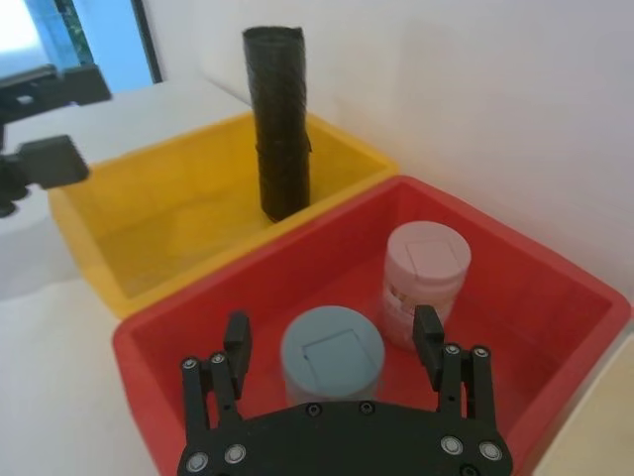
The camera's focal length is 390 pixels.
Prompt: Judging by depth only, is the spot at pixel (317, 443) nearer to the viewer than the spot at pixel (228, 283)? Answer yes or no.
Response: Yes.

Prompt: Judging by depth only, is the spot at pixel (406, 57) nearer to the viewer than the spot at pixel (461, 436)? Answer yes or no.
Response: No.

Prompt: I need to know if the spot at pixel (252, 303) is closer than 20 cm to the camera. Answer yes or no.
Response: No.

